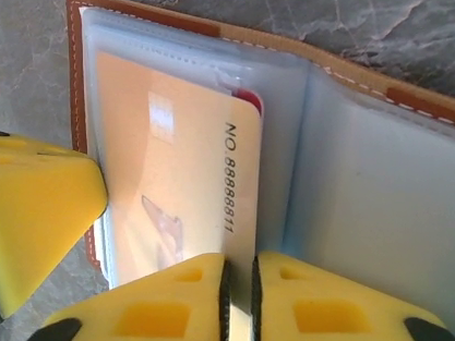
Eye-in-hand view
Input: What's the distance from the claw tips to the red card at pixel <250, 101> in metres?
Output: Approximately 0.041 m.
